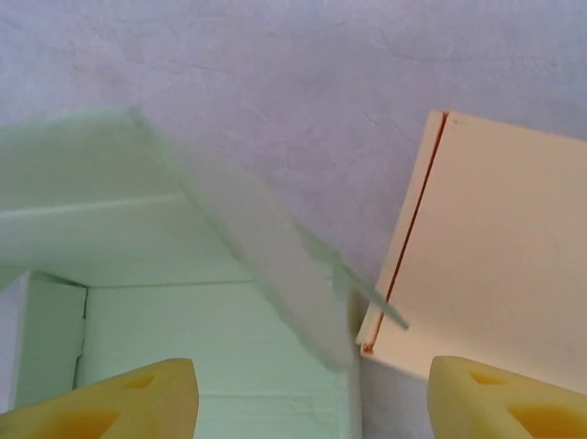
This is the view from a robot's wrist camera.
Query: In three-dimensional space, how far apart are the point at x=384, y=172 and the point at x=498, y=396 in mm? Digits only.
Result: 160
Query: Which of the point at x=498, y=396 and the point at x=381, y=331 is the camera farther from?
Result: point at x=381, y=331
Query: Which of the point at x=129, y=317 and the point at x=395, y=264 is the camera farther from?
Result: point at x=129, y=317
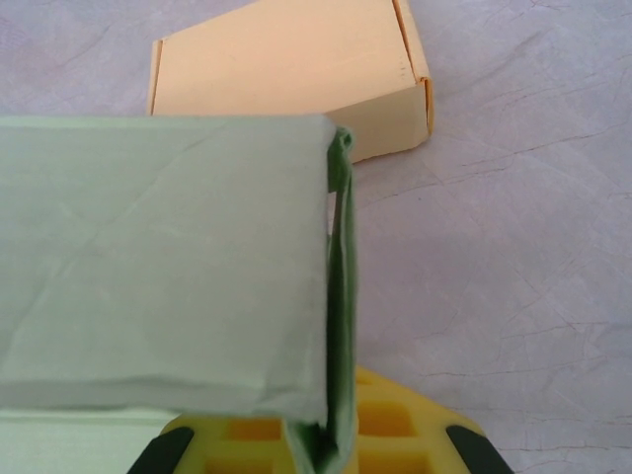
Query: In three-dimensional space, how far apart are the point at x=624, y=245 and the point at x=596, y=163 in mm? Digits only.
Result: 40
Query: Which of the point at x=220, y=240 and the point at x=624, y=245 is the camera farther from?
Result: point at x=624, y=245
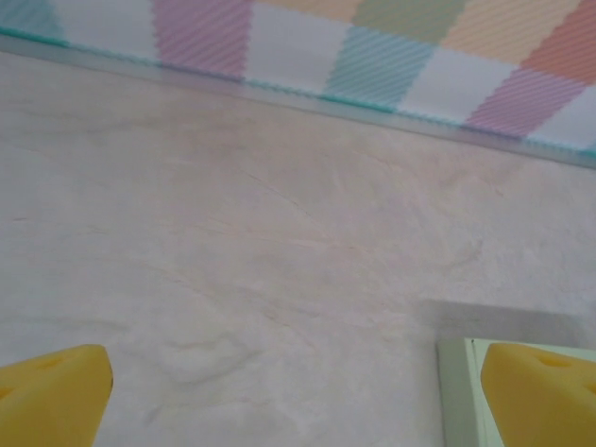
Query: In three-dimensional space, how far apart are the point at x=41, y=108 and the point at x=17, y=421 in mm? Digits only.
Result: 336
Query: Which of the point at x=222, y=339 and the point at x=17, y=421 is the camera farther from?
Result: point at x=222, y=339
